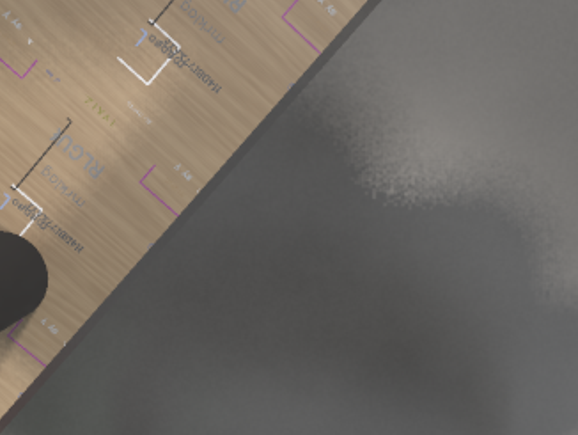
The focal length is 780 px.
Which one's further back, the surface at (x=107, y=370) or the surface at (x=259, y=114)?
the surface at (x=259, y=114)
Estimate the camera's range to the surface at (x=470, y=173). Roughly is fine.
14 cm
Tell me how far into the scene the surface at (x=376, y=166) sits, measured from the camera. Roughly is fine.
14 cm
